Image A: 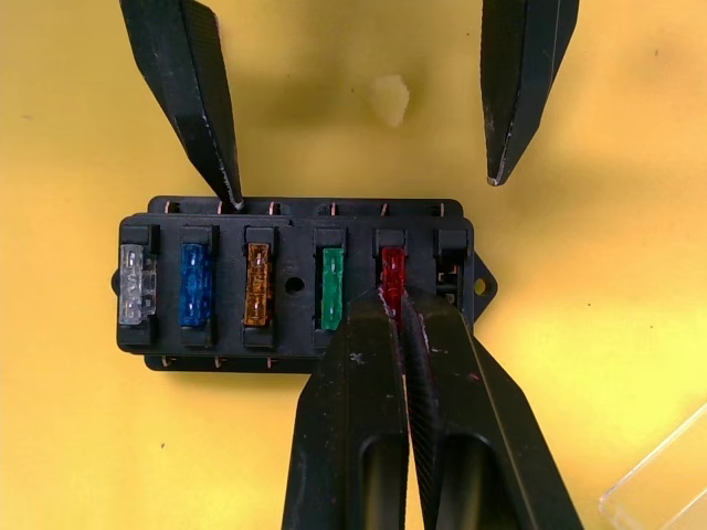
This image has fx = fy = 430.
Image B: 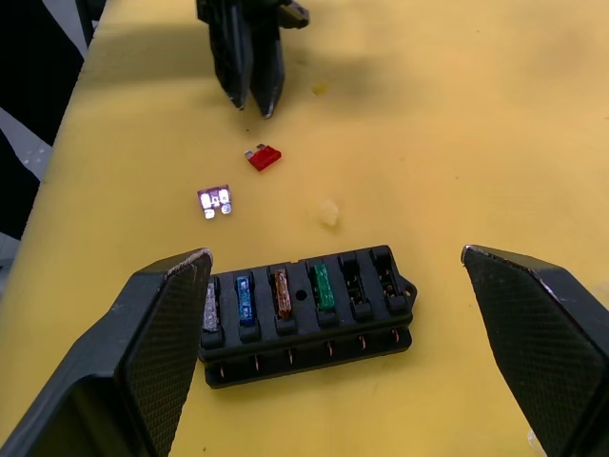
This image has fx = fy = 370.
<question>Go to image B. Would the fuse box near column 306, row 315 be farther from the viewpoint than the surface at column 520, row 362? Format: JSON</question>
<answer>{"answer": true}</answer>
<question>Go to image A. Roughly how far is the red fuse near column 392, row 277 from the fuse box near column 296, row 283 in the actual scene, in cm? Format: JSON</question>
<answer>{"answer_cm": 2.7}</answer>
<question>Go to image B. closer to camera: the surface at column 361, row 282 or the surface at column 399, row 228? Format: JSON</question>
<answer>{"answer": "surface at column 361, row 282"}</answer>
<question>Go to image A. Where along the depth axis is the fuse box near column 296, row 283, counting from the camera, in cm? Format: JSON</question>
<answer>{"answer_cm": 11.7}</answer>
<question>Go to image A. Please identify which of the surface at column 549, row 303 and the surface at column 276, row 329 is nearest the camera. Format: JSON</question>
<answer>{"answer": "surface at column 276, row 329"}</answer>
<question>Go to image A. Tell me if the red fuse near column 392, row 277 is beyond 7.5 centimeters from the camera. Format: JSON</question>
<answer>{"answer": true}</answer>
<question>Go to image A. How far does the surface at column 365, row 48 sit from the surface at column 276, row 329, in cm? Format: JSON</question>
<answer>{"answer_cm": 9.7}</answer>
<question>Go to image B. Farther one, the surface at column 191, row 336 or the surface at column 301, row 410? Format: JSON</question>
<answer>{"answer": "surface at column 301, row 410"}</answer>
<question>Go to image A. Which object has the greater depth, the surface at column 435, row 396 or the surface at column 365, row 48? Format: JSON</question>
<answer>{"answer": "surface at column 365, row 48"}</answer>
